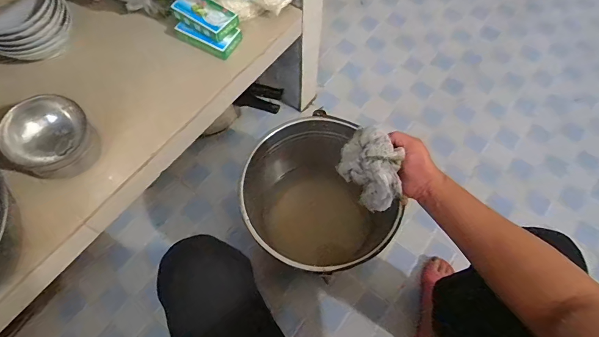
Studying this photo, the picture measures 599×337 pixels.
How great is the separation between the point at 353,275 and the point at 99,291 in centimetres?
64.9

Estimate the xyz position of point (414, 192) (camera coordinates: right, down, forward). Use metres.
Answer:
(0.168, 0.035, 0.518)

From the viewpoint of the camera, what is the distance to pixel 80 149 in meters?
0.56

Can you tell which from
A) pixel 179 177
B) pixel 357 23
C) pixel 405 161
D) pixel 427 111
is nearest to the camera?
pixel 405 161

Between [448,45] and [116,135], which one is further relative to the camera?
[448,45]

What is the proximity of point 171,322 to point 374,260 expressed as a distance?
580 mm

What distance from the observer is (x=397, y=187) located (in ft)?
1.64

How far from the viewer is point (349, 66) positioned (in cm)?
119.4

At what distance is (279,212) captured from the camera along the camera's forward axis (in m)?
0.82

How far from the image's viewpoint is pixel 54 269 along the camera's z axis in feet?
1.92

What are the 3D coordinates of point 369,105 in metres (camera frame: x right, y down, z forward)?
(0.236, -0.214, 1.209)

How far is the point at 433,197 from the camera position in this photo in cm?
50.3

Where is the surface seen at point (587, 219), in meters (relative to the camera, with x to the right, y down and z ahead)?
(0.861, 0.153, 1.073)

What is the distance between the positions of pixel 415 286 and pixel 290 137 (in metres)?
0.50

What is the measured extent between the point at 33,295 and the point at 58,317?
1.223 ft

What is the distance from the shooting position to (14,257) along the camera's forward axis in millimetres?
542

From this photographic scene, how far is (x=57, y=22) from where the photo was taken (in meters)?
0.62

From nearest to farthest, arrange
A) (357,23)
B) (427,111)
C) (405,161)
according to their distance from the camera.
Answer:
(405,161)
(427,111)
(357,23)

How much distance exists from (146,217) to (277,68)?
1.873 feet

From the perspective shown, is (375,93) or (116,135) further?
(375,93)

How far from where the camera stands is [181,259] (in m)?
0.51

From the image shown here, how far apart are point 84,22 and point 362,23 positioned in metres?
0.94

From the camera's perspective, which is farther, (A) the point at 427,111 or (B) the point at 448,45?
(B) the point at 448,45
